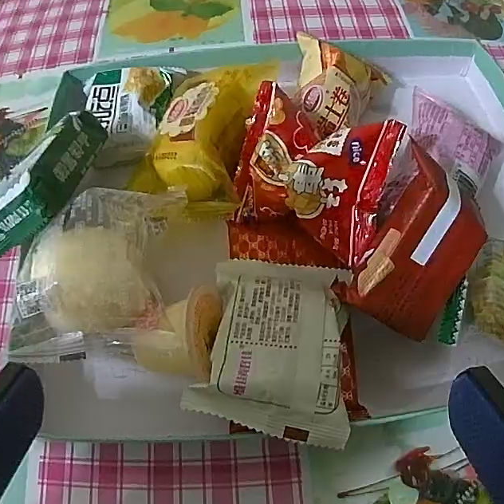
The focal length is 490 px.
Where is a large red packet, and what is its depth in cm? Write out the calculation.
Pixel: (430, 239)
Endpoints: (379, 320), (453, 182)
Size in the image = √((453 - 379)² + (320 - 182)²) = 157 px
True size ≈ 6.8 cm
Distance from the camera = focal length · true size / size in the image = 490 · 6.8 / 157 = 21.2 cm
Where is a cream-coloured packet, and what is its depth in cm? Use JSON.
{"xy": [274, 358], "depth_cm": 18.9}
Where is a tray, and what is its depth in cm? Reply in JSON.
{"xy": [97, 398], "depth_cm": 21.9}
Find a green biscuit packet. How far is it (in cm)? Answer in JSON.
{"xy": [53, 171], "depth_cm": 21.4}
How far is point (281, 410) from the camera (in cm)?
17.8
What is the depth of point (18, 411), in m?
0.092
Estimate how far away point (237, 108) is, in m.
0.252
